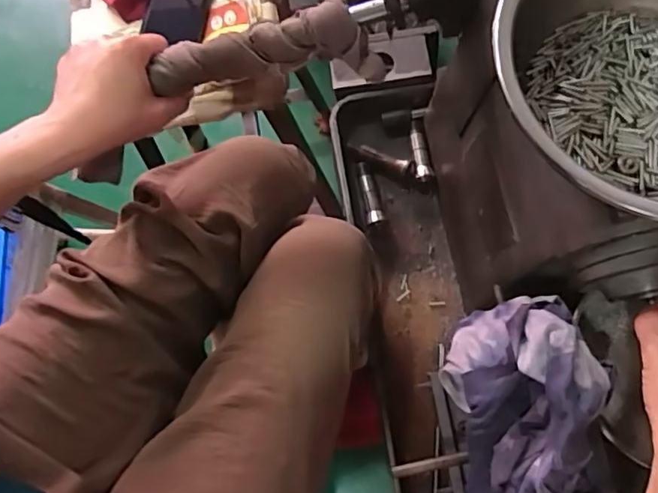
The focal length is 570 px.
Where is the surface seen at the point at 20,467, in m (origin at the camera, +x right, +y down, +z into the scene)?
(-0.212, 0.154, 0.428)

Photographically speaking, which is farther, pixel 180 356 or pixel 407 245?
pixel 407 245

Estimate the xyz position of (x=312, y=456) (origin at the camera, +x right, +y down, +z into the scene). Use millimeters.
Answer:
(-10, 158, 439)

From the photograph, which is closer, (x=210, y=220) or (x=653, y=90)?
(x=653, y=90)

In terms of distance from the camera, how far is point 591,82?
326 millimetres

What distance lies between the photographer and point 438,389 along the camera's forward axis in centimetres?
39.8

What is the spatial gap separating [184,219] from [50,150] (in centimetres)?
11.2

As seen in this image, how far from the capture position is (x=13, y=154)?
39.5 centimetres

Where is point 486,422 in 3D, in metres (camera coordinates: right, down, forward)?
(0.097, 0.106, 0.341)

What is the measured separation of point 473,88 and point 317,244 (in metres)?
0.185

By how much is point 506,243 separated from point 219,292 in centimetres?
24.2

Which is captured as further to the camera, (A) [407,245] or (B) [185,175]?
(A) [407,245]

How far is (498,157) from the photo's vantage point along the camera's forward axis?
438 millimetres

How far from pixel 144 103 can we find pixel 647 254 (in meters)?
0.356

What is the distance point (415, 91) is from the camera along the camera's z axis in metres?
0.635

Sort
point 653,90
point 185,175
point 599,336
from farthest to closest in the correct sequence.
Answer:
point 185,175, point 599,336, point 653,90

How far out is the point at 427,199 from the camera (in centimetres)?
62.9

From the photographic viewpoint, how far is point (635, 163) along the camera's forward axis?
0.310 m

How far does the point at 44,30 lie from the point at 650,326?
1.718 metres

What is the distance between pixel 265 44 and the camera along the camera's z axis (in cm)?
43.1

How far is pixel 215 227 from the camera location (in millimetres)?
495

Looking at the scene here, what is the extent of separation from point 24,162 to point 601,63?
14.84 inches

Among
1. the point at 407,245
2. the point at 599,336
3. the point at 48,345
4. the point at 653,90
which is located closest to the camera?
the point at 653,90
